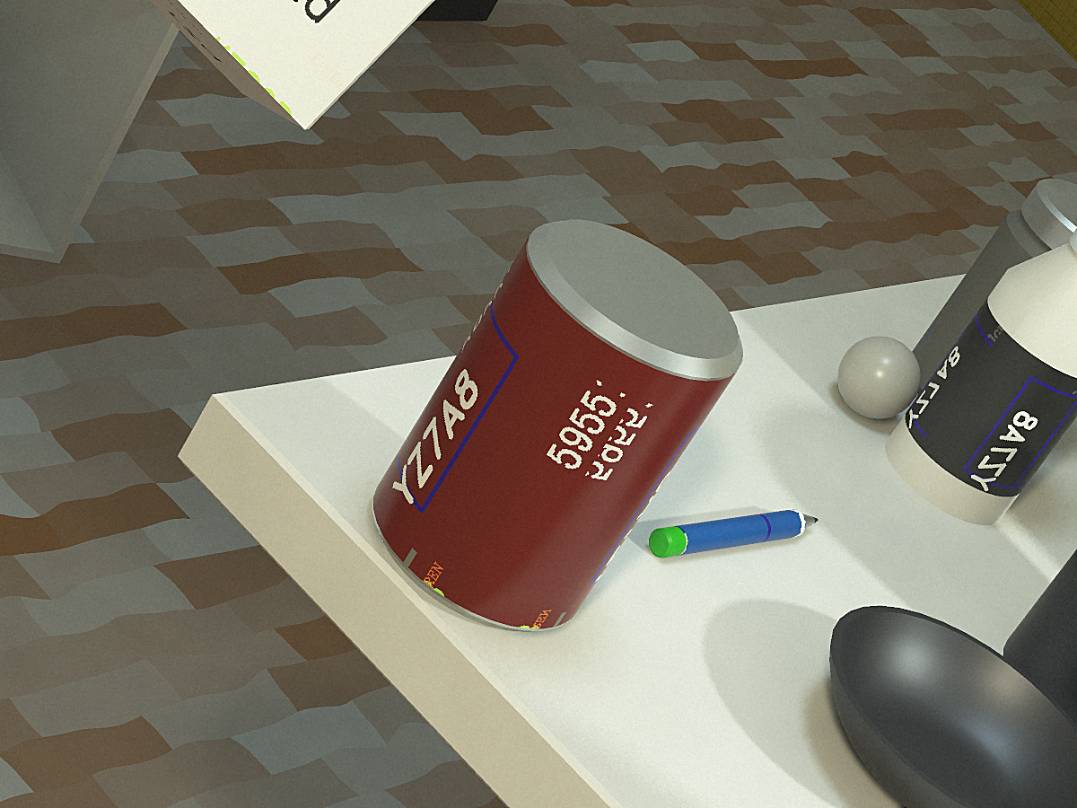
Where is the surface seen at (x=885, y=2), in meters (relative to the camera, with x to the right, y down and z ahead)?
(0.510, -0.591, 4.100)

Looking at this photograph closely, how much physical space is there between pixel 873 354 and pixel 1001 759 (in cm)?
21.8

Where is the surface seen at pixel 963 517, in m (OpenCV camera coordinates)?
(0.166, 0.044, 1.087)

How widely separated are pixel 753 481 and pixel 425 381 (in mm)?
139

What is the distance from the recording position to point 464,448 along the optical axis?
0.830 meters

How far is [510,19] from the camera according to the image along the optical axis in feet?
10.749

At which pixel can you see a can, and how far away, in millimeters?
(555, 425), 814 millimeters

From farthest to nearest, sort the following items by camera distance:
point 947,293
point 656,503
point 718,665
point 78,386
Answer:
point 78,386, point 947,293, point 656,503, point 718,665

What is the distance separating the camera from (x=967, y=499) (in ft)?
3.550

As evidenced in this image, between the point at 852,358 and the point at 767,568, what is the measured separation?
157 mm

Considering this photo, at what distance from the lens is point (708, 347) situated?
0.821 m

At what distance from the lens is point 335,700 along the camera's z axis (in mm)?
2013

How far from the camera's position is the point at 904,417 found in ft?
3.617

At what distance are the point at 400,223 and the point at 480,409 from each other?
187.8 centimetres

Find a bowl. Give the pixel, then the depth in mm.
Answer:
[948,715], 941 mm

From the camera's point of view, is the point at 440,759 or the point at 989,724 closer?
the point at 989,724

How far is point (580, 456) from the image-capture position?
0.818 m

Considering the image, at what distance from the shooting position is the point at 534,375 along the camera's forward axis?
2.665ft

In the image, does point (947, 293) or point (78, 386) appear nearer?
point (947, 293)
